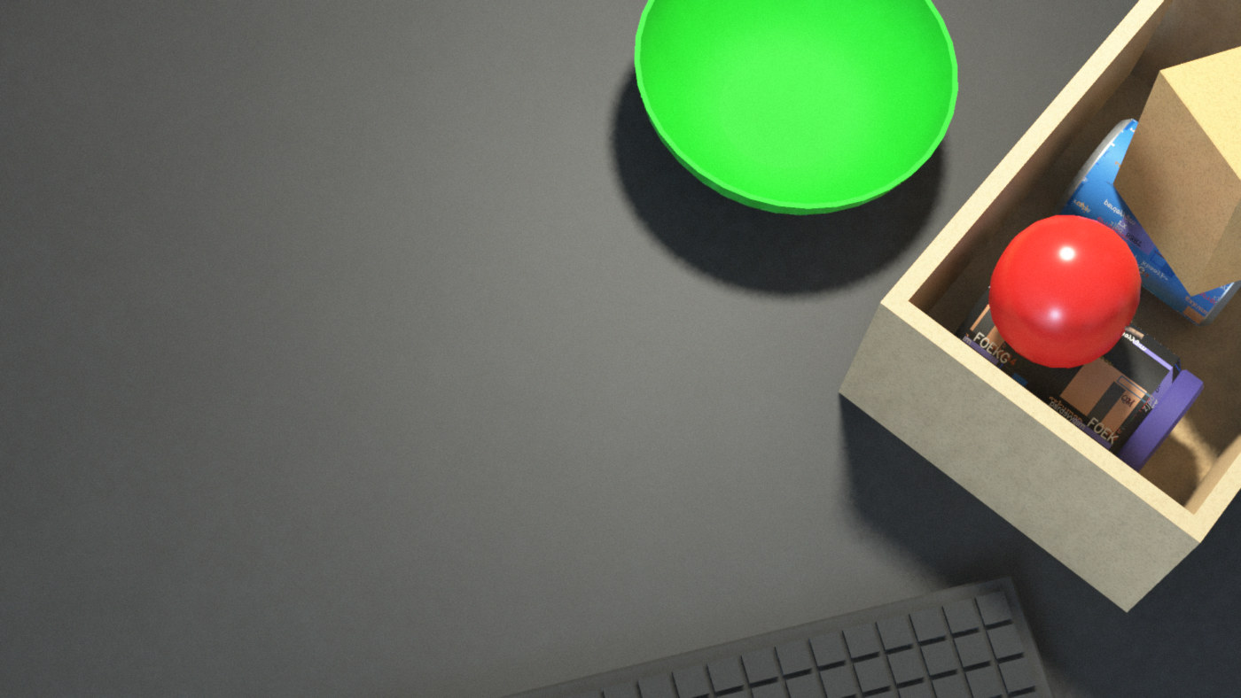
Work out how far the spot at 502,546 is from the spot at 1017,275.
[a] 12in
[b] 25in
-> [a] 12in
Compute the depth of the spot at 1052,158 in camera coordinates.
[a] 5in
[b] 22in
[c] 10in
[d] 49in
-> [d] 49in
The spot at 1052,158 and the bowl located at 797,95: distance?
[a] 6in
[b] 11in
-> [a] 6in
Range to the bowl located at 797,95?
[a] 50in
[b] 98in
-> [a] 50in
